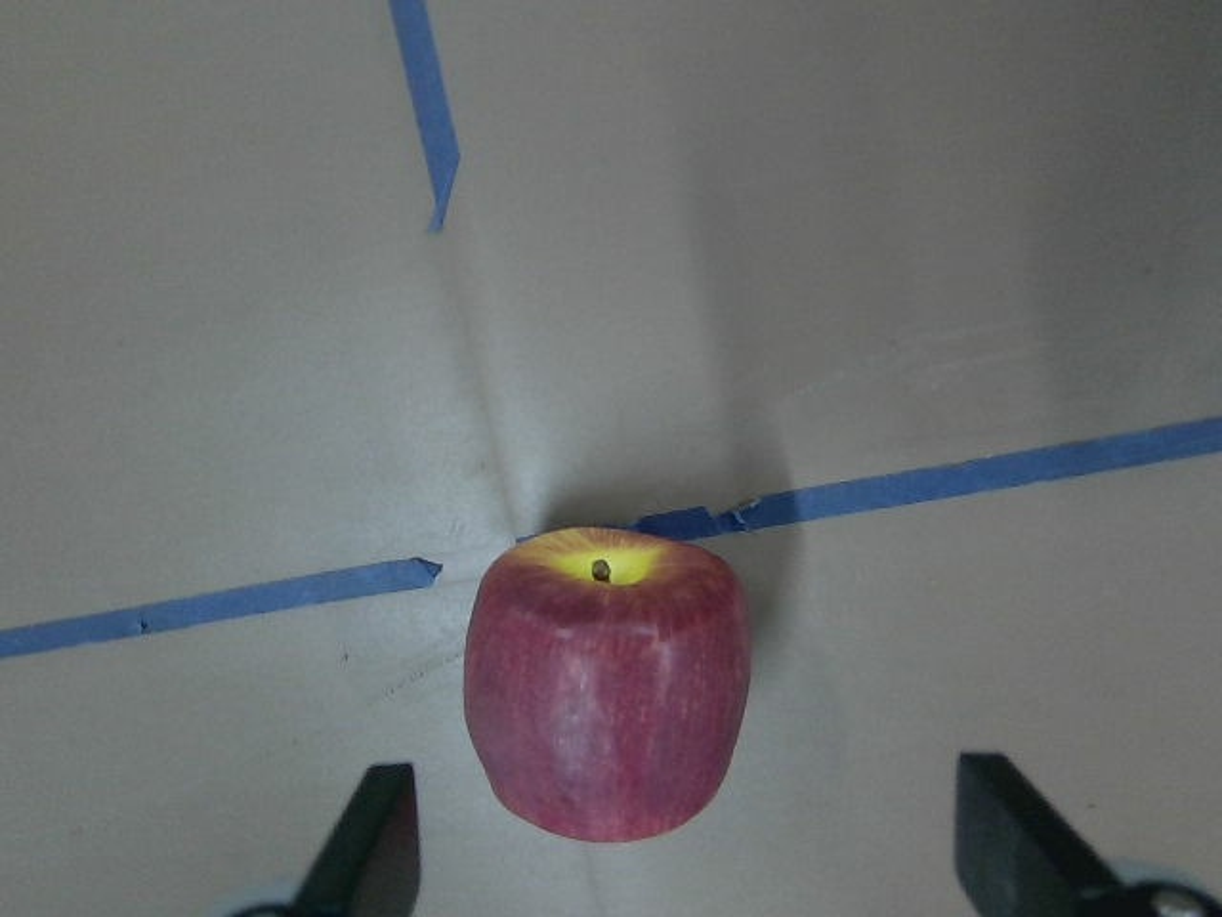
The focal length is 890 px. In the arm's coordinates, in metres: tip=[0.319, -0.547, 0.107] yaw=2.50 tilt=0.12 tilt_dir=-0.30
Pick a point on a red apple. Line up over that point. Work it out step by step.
Red apple: pixel (608, 639)
Where the gripper would land: (691, 683)
Gap right in the image ~ -0.018 m
Gap up in the image ~ 0.011 m
Image right, in the arm's axes = (cos(yaw), sin(yaw)) = (cos(2.50), sin(2.50)) = (-0.801, 0.598)
Image up, in the arm's axes = (-sin(yaw), cos(yaw)) = (-0.598, -0.801)
Move = gap right * image right + gap up * image up = -0.018 * (-0.801, 0.598) + 0.011 * (-0.598, -0.801) = (0.008, -0.020) m
New position = tip + move = (0.319, -0.547) + (0.008, -0.020) = (0.327, -0.567) m
Length of the move = sqrt(0.008**2 + (-0.020)**2) = 0.022 m
Already lined up (within 0.02 m)? 0.022 >= 0.02, so no
